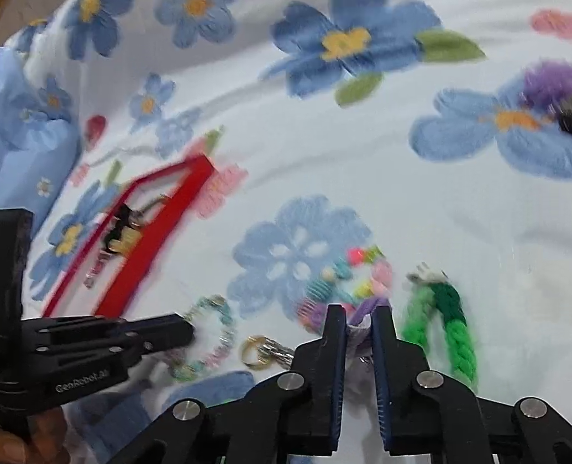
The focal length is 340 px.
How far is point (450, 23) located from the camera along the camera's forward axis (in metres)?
0.359

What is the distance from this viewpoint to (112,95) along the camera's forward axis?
0.689 m

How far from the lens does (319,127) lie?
1.117ft

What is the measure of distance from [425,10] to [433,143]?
30.9cm

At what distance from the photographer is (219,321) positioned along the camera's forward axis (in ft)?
0.780

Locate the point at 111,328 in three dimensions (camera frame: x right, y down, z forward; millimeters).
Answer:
(-130, 68, 219)

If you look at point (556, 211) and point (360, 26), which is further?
point (360, 26)

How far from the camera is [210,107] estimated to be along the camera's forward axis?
1.703 ft

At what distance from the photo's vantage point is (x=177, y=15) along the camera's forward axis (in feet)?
1.736

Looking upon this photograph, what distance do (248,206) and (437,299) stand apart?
0.201 m

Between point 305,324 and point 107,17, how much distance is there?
738 mm

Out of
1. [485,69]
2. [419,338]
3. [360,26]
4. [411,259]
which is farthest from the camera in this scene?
[360,26]

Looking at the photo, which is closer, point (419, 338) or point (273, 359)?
point (419, 338)

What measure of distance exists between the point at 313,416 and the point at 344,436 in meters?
0.088

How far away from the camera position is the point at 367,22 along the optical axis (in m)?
0.441

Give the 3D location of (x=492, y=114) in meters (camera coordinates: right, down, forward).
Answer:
(0.170, -0.101, 0.237)

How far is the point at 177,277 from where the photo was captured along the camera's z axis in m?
0.301
